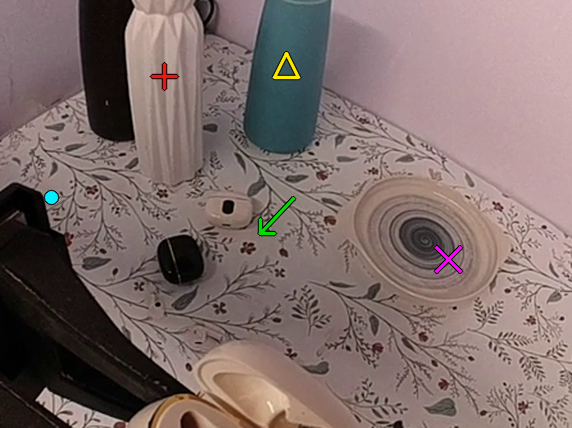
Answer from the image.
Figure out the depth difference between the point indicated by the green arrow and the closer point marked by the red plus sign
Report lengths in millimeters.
roughly 86mm
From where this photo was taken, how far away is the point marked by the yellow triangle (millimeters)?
roughly 473mm
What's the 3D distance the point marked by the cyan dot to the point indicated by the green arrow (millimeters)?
roughly 263mm
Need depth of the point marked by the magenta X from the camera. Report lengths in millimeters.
roughly 483mm
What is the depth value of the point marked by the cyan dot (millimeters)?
roughly 485mm
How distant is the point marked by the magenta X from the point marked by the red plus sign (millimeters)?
roughly 369mm
